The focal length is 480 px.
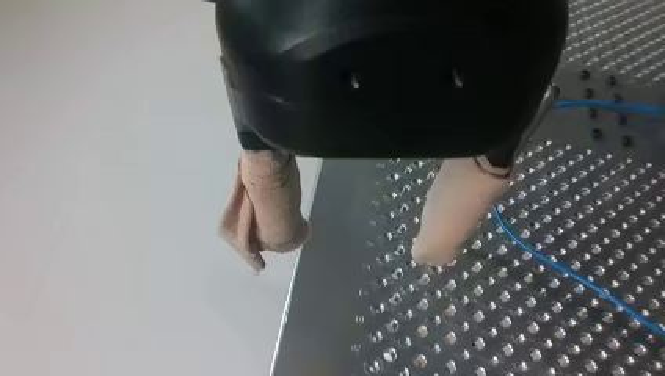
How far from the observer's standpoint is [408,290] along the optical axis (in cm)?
34.7

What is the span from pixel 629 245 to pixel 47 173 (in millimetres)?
468

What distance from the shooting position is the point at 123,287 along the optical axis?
1.038 feet

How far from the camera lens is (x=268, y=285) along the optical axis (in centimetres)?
33.0

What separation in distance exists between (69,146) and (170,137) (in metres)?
0.076

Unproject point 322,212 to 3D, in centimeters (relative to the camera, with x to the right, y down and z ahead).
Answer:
(-1.2, 0.7, 37.2)

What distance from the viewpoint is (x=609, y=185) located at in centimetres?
43.3

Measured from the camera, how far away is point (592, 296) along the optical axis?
36.2 cm

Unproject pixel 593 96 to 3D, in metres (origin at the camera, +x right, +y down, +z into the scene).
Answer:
(0.268, -0.112, 0.502)

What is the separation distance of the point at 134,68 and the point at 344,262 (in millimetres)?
281

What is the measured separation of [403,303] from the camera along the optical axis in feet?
1.104

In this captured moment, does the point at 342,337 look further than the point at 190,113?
No

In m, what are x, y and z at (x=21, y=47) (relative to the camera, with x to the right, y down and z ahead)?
(-0.297, -0.145, 0.446)

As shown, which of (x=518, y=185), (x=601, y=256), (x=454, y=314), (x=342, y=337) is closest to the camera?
(x=342, y=337)

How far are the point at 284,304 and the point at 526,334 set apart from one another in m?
0.170

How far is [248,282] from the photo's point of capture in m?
0.330

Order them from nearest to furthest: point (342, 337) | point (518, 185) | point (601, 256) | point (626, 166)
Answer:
point (342, 337) → point (601, 256) → point (518, 185) → point (626, 166)

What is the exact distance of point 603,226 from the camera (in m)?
0.404

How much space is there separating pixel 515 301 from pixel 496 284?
0.057ft

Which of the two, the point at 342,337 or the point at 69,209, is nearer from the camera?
the point at 342,337

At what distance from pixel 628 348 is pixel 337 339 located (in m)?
0.210

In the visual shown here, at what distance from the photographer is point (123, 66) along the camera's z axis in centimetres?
45.1
